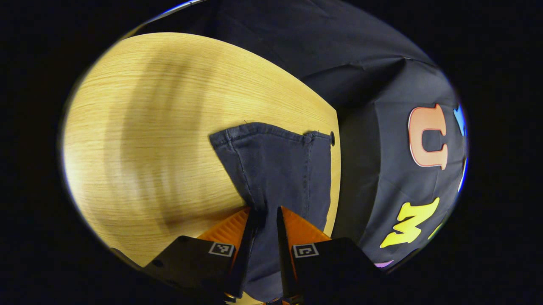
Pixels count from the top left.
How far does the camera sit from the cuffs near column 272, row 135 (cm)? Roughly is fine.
17 centimetres
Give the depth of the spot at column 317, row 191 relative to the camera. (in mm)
285 millimetres
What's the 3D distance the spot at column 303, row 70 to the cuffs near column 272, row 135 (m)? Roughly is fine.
0.53 metres
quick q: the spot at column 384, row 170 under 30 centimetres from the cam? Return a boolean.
false
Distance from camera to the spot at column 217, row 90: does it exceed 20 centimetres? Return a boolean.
false
